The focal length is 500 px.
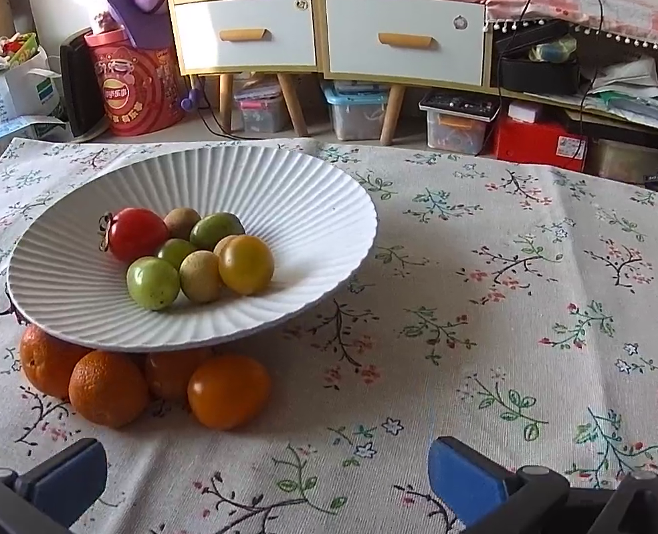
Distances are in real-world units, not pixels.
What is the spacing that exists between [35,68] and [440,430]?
1726 mm

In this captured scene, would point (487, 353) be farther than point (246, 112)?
No

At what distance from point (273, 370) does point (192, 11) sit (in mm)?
1165

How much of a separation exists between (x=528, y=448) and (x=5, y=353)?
28.6 cm

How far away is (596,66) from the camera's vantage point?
39.09 inches

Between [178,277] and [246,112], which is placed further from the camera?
[246,112]

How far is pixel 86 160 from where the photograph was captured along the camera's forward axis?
458 millimetres

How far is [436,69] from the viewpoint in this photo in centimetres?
107.1

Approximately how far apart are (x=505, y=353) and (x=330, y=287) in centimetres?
9.7

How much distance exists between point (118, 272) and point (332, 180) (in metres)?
0.144

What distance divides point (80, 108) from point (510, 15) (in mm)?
1210

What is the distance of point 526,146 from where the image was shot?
3.645 feet

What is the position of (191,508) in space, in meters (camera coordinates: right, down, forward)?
(-0.053, 0.096, 0.176)

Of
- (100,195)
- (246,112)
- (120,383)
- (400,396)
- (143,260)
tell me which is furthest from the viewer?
(246,112)

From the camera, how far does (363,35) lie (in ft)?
3.492

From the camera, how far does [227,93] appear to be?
1.280 m

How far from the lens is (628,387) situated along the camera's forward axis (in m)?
0.209

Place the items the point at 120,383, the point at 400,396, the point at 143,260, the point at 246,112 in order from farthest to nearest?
the point at 246,112 > the point at 143,260 > the point at 400,396 > the point at 120,383

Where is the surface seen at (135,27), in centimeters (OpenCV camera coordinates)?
(-50.7, -68.0, 119.2)

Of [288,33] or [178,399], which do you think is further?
[288,33]

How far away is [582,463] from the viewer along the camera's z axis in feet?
0.590

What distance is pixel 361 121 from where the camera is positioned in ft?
4.097

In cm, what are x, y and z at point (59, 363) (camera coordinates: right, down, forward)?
(-12.6, 4.3, 20.6)
